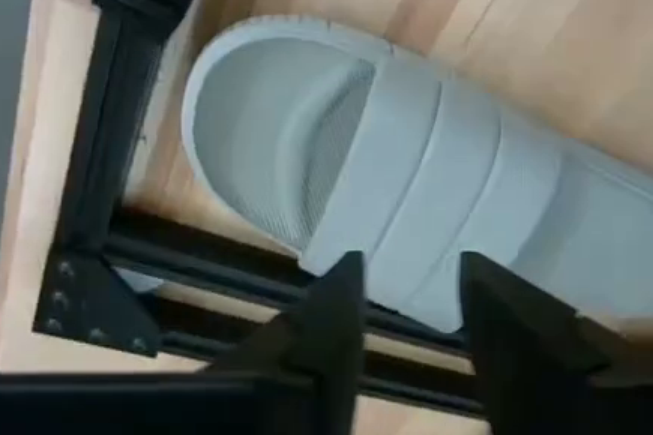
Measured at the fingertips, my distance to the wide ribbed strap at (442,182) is 6.2 cm.
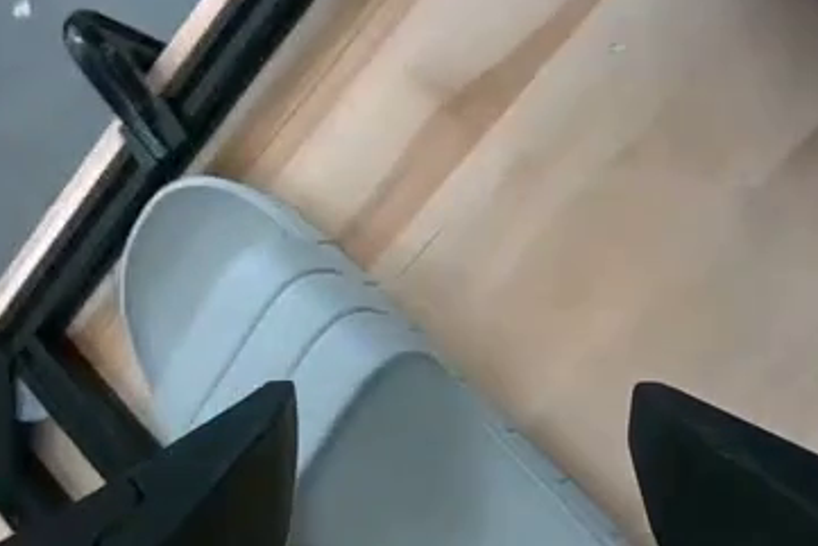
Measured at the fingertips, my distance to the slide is 17.6 cm.
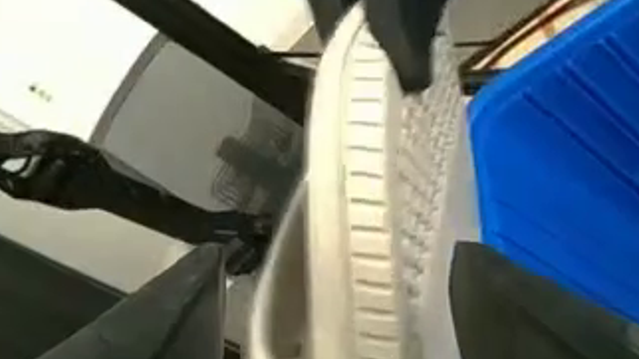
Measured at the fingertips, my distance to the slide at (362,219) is 2.1 cm.
